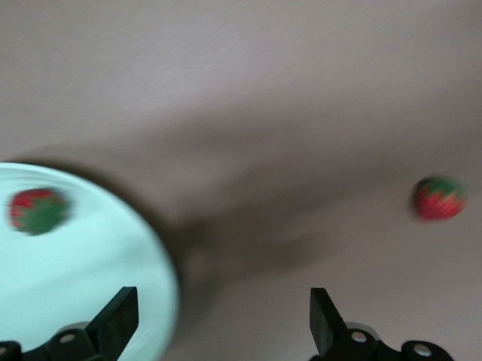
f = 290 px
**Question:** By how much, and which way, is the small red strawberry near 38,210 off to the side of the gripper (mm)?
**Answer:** Just about 122 mm to the left.

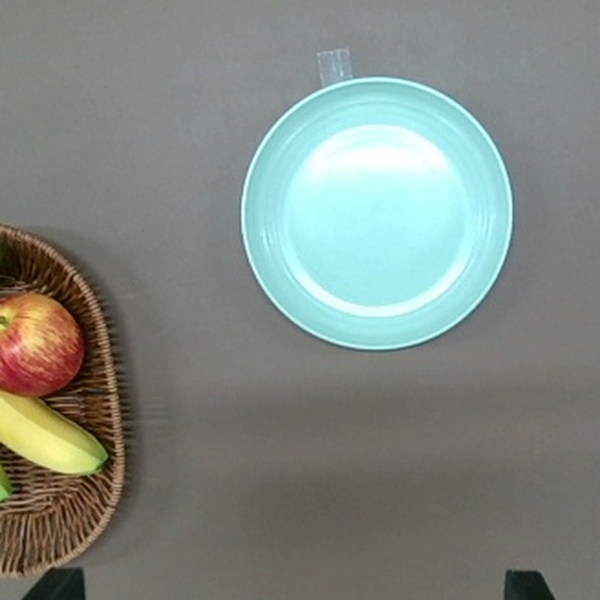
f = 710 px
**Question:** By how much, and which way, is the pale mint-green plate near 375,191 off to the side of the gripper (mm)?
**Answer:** Just about 35 mm to the right.

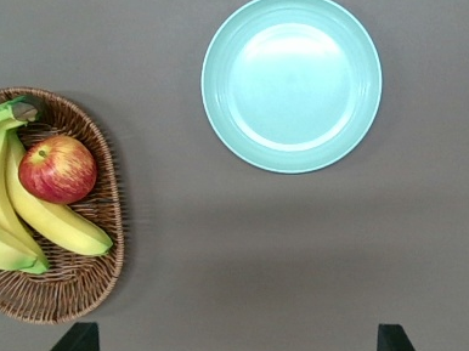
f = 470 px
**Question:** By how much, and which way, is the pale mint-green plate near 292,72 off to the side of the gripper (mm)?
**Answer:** Just about 35 mm to the right.

